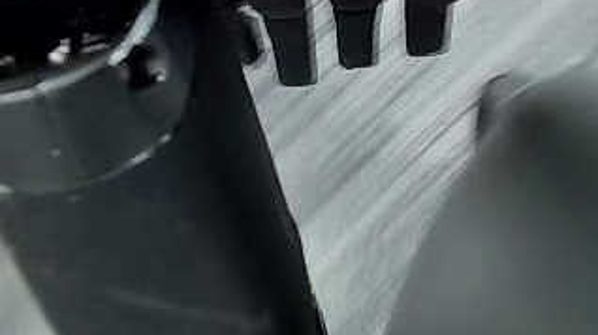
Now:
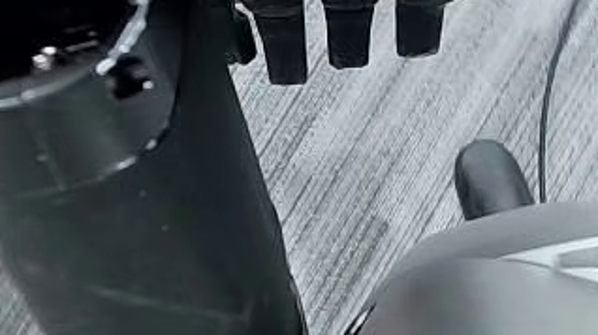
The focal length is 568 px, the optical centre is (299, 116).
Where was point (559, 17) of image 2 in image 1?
out of view
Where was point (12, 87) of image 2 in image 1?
on the gripper
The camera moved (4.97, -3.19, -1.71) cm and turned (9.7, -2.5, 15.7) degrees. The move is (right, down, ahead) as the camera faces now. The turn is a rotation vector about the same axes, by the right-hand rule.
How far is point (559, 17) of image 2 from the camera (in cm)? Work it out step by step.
Same point in image 1: out of view, so can't triangulate
Depth by eye ≈ 57.9 cm
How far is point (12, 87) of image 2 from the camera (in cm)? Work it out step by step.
Same point in image 1: it moves with the camera, so can't triangulate
Depth by eye ≈ 5.8 cm
